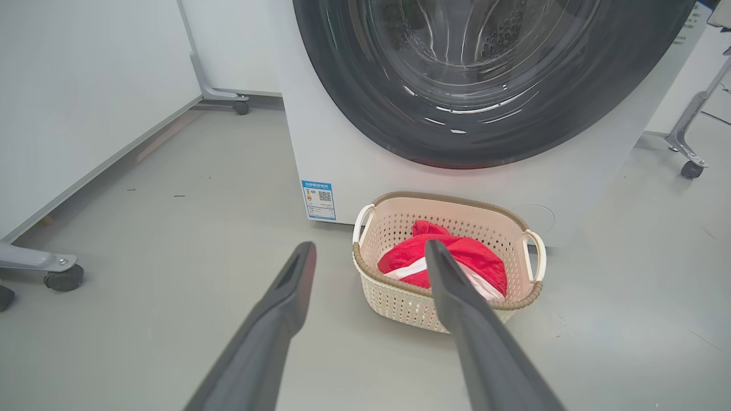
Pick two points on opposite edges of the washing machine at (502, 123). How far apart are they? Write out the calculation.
Physical size ≈ 53.9 cm
Edge pixels: (288, 123), (646, 123)
Apparent size = 646 - 288 = 358 px
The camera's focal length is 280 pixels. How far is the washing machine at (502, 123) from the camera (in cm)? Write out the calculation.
Depth = focal length * physical size / apparent size = 280 * 53.9 / 358 = 42.2 cm
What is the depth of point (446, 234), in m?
0.52
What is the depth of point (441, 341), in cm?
44.7
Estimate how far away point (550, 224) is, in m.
0.52
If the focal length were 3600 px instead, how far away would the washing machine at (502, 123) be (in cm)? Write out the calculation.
Depth = focal length * physical size / apparent size = 3600 * 53.9 / 358 = 542.0 cm
